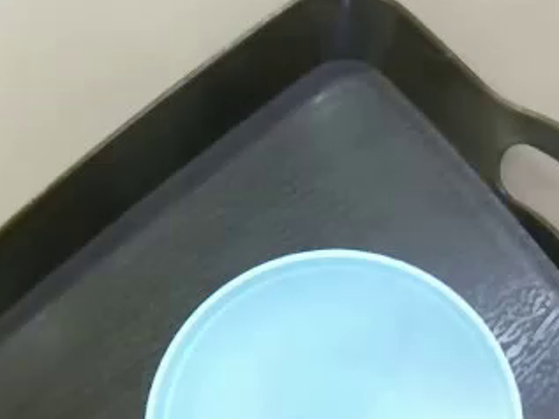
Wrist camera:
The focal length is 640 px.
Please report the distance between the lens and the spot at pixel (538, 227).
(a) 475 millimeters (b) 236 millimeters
(b) 236 millimeters
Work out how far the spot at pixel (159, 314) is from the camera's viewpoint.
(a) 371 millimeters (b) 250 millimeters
(b) 250 millimeters
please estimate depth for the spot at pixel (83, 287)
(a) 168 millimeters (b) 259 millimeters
(b) 259 millimeters
